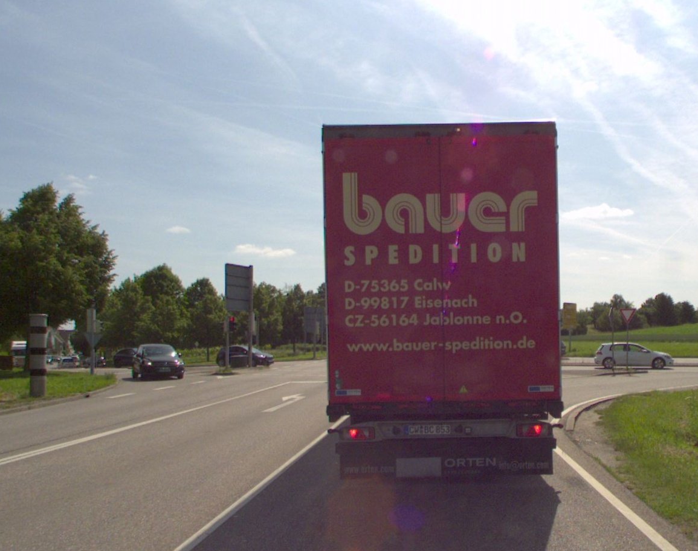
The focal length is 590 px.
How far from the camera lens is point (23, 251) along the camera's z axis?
31.0m

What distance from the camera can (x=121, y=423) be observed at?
41.0 ft

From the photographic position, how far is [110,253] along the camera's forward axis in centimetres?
3465

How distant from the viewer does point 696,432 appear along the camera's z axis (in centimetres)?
1057

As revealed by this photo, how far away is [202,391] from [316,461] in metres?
13.5

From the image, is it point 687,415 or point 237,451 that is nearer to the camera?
point 237,451

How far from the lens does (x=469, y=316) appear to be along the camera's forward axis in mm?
6457

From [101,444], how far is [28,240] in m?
24.6

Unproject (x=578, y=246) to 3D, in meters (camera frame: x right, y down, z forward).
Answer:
(2.46, -0.30, 5.99)

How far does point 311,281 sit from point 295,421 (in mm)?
6077

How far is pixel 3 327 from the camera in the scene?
3502 centimetres

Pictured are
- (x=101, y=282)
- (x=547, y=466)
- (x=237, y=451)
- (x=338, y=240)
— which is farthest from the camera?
(x=101, y=282)

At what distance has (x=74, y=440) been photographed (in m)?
10.2

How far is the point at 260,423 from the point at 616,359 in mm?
24884

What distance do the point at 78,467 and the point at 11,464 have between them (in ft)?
3.27

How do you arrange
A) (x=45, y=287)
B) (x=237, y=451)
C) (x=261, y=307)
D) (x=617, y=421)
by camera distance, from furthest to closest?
(x=261, y=307) → (x=45, y=287) → (x=617, y=421) → (x=237, y=451)

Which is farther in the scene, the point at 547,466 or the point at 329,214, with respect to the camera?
the point at 329,214

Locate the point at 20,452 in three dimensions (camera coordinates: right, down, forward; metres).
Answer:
(-4.76, 2.64, 9.27)

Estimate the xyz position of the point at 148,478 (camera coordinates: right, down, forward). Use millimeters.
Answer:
(-2252, 2347, 6992)

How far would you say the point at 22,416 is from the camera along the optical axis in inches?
570

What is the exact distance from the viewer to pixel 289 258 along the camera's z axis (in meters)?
6.52

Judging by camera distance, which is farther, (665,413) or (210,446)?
(665,413)

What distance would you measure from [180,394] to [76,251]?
59.2 feet
